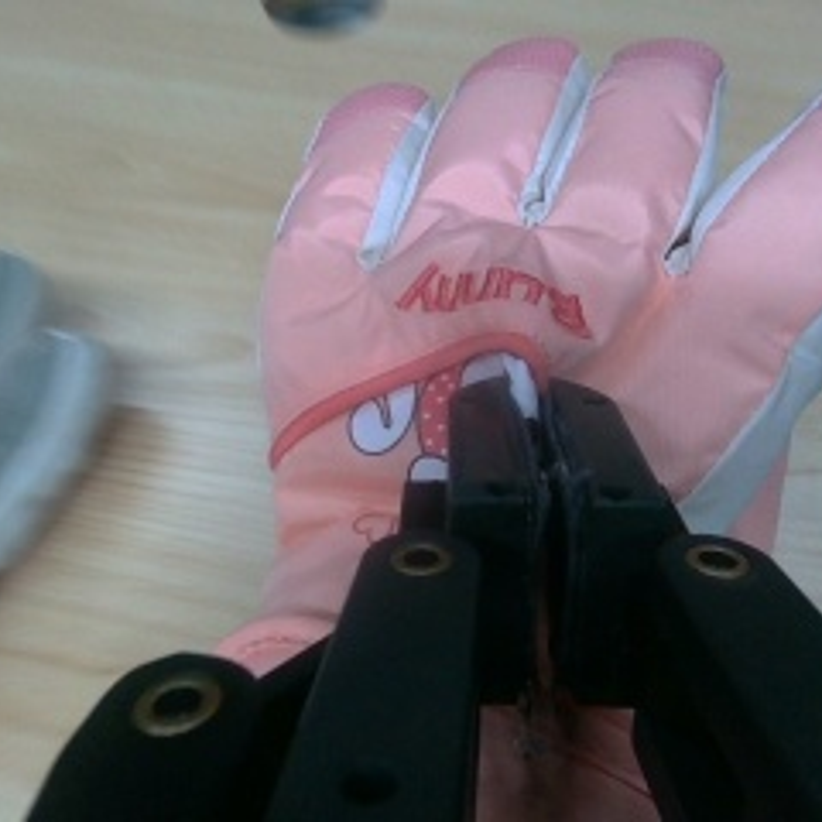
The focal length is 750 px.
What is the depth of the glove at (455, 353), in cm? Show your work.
Physical size ~ 9.3 cm
Edge pixels: (263, 330), (810, 397)
Size in the image = sqrt((810 - 263)**2 + (397 - 330)**2) = 551 px
Depth = focal length * physical size / size in the image = 750 * 9.3 / 551 = 12.7 cm
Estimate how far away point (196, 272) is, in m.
0.236
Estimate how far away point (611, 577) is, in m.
0.076
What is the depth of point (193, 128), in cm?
26.6
